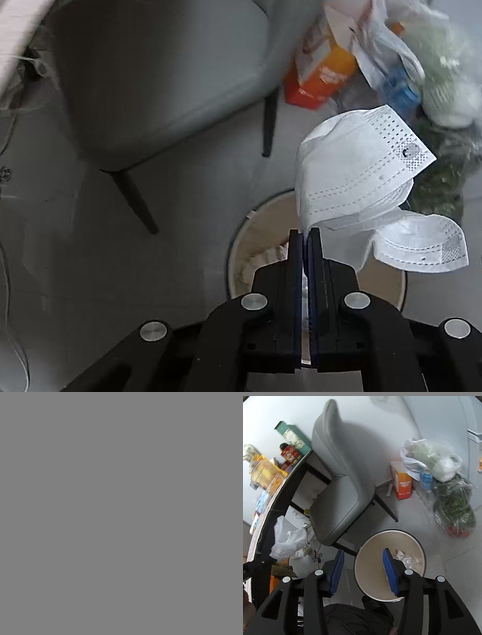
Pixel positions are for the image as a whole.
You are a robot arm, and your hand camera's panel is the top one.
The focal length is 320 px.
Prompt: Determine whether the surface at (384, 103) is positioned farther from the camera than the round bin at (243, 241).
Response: yes

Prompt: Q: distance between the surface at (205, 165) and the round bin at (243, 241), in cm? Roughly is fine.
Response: approximately 52cm

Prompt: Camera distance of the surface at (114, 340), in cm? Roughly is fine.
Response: approximately 73cm

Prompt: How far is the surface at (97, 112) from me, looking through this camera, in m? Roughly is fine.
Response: approximately 0.44m

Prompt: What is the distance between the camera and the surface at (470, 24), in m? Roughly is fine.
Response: approximately 0.60m

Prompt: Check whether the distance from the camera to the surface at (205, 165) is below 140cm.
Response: yes

